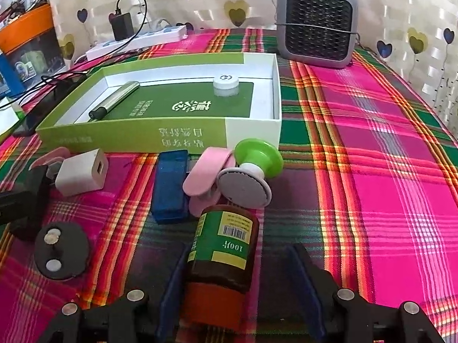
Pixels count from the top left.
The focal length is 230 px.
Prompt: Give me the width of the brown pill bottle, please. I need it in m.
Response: 0.030 m.

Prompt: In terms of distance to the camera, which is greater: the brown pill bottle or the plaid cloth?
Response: The plaid cloth.

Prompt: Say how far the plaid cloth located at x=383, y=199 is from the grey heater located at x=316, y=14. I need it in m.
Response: 0.262 m.

